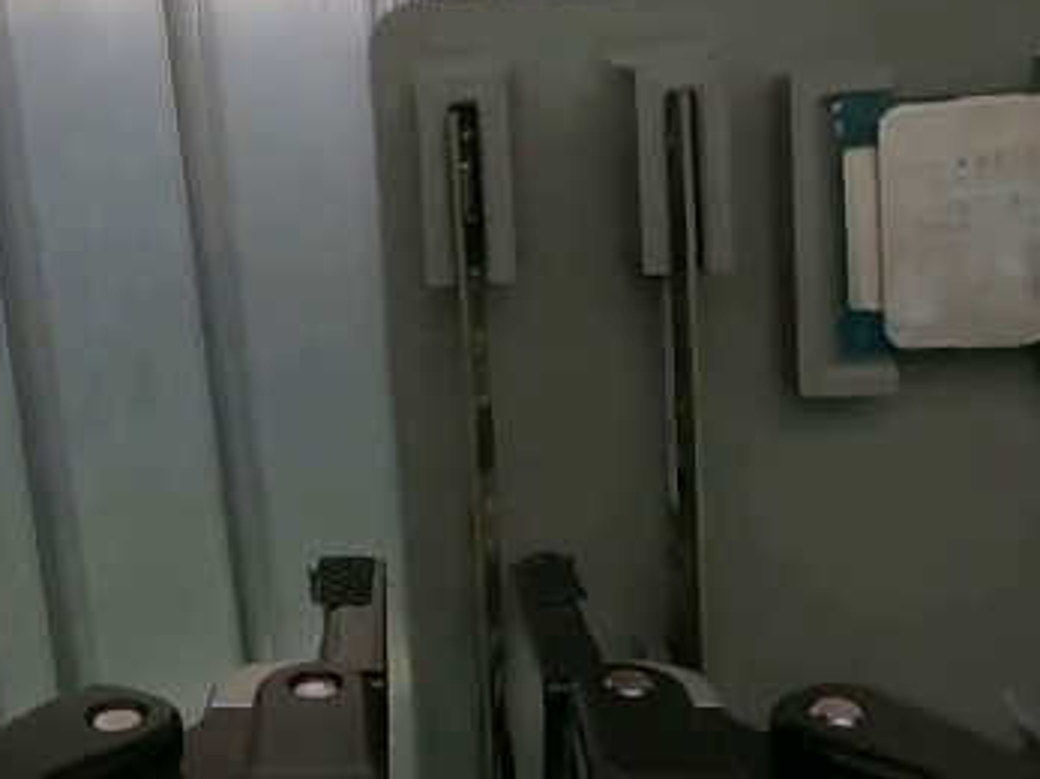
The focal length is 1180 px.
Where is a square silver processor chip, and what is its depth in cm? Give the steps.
Position in the image: (1005, 190)
Opposite edges: (1000, 96), (1011, 344)
Apparent span = √((1011 − 1000)² + (344 − 96)²) = 248 px
Physical span ≈ 4.3 cm
Depth = focal length × physical span ÷ apparent span = 1180 × 4.3 ÷ 248 = 20.5 cm
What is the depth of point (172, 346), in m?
0.233
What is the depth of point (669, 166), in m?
0.199
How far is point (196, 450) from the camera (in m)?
0.234
